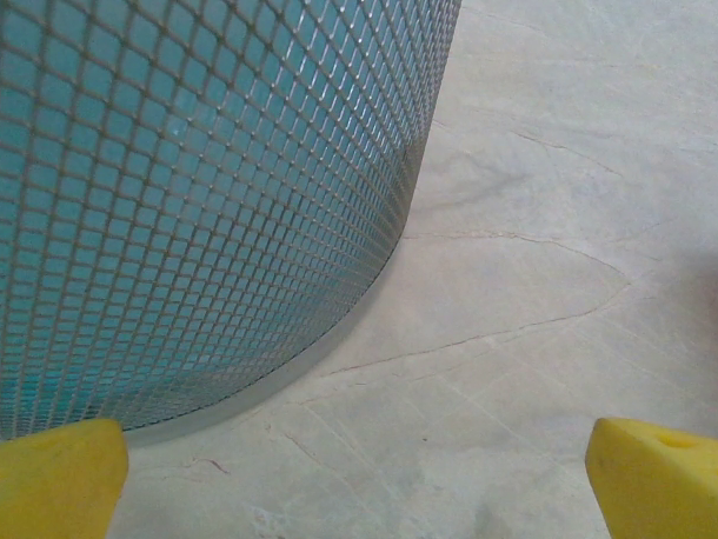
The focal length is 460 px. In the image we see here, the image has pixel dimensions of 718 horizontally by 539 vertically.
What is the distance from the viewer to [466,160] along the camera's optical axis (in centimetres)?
20.8

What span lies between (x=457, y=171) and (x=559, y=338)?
8.5cm

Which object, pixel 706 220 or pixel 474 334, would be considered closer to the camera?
pixel 474 334

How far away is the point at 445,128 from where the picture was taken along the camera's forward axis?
0.725 feet

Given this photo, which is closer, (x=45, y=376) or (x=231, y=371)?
(x=45, y=376)

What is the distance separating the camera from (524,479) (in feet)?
0.431

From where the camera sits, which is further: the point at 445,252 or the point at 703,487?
the point at 445,252

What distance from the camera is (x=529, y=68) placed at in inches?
9.92

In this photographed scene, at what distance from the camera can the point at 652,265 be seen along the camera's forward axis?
0.176 metres

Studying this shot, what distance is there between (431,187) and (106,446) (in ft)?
0.503

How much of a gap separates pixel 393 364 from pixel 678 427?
8.8 centimetres

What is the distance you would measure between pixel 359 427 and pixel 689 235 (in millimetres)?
152

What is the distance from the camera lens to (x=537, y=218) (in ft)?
0.619

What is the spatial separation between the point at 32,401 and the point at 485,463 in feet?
0.384

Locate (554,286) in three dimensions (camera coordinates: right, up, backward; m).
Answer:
(0.072, -0.006, -0.169)

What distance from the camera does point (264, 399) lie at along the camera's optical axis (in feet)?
0.471

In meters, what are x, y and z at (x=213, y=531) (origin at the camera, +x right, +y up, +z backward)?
(-0.039, -0.070, -0.122)

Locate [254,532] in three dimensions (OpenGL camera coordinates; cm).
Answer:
(-2.8, -7.1, -12.2)

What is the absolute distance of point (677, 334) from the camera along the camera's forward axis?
0.158 m

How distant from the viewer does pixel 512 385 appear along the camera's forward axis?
0.484ft

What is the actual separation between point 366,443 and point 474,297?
65 mm

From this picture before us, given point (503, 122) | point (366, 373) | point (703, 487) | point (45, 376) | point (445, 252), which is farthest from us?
point (503, 122)

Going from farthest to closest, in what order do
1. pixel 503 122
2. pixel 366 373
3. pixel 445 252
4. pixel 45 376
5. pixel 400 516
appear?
1. pixel 503 122
2. pixel 445 252
3. pixel 366 373
4. pixel 400 516
5. pixel 45 376
